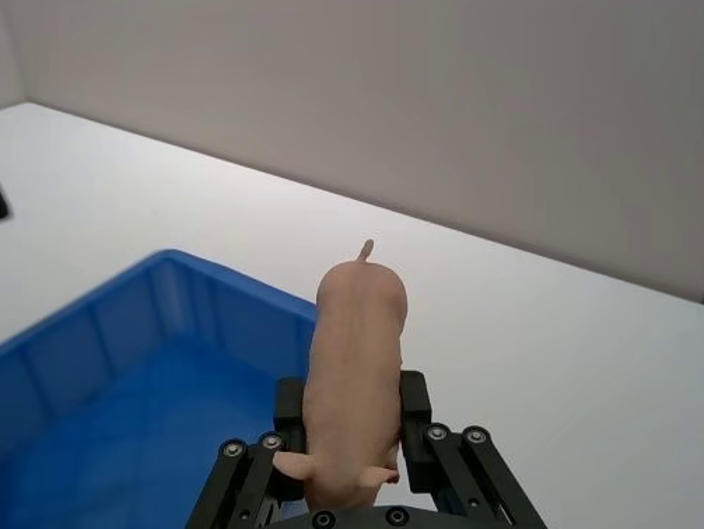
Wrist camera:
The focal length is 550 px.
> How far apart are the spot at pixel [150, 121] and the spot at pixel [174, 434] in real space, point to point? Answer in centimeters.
They're about 52.2 cm apart.
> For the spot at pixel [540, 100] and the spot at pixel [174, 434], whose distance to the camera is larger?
The spot at pixel [540, 100] is further.
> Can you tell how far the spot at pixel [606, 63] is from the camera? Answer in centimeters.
I'd say 41.9 cm.
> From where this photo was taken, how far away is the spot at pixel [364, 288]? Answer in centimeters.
17.6 cm from the camera.
